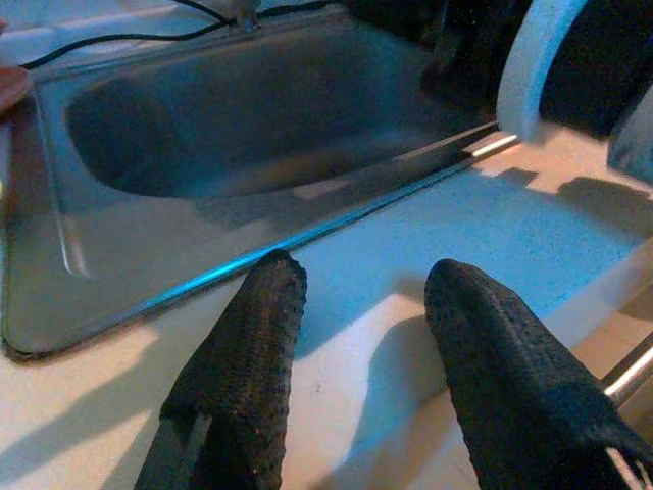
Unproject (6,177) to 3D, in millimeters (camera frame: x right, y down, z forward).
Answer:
(-171, -38, 216)

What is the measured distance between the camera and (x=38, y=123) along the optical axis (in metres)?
0.294

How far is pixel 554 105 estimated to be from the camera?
12.1 cm

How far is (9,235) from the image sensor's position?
0.518 feet

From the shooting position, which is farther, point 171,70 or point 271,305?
point 171,70

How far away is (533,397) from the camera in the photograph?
0.057m

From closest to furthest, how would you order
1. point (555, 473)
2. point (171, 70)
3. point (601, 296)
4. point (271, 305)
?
1. point (555, 473)
2. point (271, 305)
3. point (601, 296)
4. point (171, 70)

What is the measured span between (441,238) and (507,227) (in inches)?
0.92

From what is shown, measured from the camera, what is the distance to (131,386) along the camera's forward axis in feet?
0.334

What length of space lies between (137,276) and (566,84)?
14.0 centimetres

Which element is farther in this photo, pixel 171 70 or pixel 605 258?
pixel 171 70

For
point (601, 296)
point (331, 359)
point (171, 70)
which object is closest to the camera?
point (331, 359)

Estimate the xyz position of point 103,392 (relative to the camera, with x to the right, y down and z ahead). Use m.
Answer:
(-0.056, 0.036, 0.101)

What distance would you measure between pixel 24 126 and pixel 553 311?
346mm

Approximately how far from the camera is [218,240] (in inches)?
5.60

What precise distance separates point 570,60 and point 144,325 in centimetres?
13.8

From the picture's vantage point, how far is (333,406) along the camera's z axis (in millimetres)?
92

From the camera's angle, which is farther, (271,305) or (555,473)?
(271,305)

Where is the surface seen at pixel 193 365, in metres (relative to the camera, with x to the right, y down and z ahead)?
(-0.022, 0.019, 0.067)

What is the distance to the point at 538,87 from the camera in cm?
11.8

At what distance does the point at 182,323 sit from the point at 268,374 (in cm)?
5.7

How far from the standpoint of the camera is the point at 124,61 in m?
0.423

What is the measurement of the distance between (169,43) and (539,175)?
457 mm
